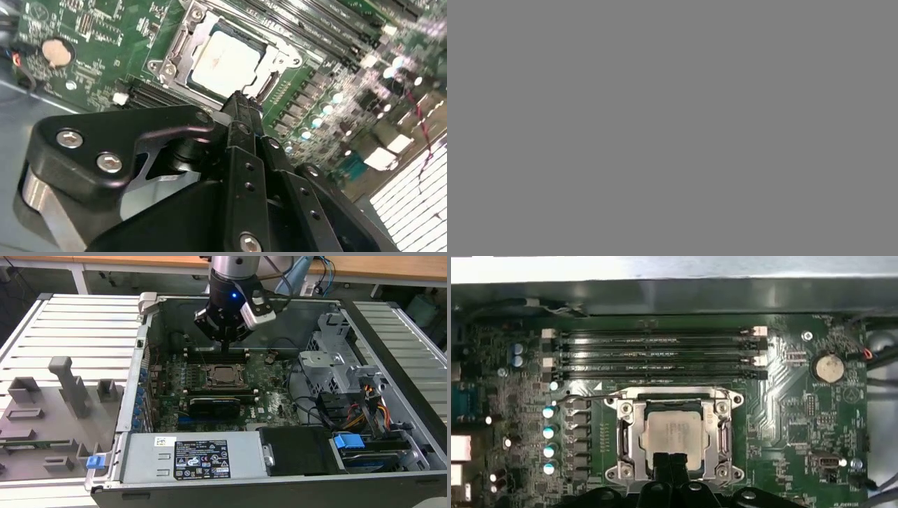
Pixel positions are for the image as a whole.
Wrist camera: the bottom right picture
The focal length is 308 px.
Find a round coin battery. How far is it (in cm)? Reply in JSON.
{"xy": [828, 366], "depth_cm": 21.9}
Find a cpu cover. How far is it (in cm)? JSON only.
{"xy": [628, 431], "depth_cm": 22.2}
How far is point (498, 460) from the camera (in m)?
0.23
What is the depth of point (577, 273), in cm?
8.0
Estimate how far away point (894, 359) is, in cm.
23.2
